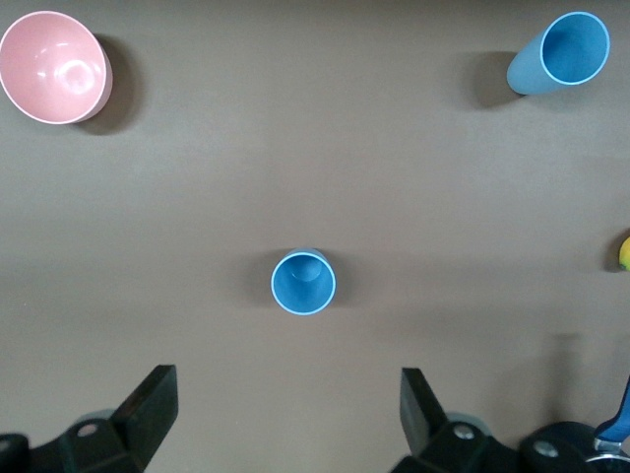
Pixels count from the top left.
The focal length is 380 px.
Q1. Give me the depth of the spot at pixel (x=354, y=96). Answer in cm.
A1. 53.3 centimetres

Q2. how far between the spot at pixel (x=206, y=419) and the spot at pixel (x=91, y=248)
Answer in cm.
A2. 32.1 centimetres

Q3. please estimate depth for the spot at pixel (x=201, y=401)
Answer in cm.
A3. 60.4 centimetres

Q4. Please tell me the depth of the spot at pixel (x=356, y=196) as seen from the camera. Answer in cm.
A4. 55.5 centimetres

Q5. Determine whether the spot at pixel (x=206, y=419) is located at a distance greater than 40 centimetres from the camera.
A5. Yep

